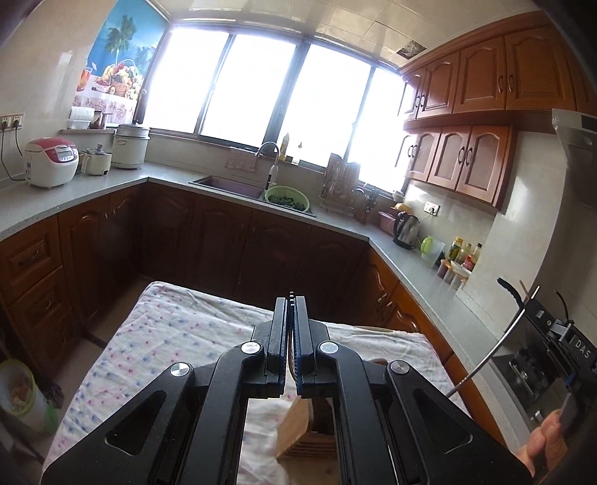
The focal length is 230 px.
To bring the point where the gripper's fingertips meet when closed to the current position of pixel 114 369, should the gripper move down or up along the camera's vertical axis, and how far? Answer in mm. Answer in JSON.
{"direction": "down", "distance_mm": 167}

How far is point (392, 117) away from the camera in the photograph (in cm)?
167.5

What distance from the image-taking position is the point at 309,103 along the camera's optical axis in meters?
1.739

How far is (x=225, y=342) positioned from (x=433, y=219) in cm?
169.9

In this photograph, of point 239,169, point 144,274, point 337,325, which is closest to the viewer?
point 337,325

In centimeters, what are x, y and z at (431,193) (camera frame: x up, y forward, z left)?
(41.9, 157.7, -117.6)

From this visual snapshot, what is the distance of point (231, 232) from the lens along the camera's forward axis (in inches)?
52.70

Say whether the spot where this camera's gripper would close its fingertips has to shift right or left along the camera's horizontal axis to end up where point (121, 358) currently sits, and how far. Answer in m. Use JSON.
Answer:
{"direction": "left", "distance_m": 0.280}

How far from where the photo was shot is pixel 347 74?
5.330ft

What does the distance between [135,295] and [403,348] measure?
1.550m

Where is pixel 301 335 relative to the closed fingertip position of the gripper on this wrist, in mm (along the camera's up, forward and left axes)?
(-1, -43, -6)

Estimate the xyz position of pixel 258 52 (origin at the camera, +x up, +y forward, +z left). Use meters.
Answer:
(1.740, 1.536, 0.265)

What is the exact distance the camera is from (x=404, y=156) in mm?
1598

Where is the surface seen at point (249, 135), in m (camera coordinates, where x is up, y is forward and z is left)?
(0.958, 1.836, 0.334)

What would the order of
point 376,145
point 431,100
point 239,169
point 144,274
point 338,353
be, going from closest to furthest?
1. point 338,353
2. point 431,100
3. point 144,274
4. point 239,169
5. point 376,145

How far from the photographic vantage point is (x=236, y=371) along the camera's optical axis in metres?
0.067

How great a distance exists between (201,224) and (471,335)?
1.449 meters

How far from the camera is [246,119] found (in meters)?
1.784

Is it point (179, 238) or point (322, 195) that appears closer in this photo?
point (179, 238)

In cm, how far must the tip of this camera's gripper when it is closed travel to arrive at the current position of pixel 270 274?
132.6

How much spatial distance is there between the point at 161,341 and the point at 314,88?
210.2 cm

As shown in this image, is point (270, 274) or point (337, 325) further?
point (270, 274)

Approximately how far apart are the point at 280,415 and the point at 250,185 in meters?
1.653

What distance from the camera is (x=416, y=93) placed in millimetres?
1267

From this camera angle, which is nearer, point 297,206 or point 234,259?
point 234,259

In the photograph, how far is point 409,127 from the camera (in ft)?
4.909

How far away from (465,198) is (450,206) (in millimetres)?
352
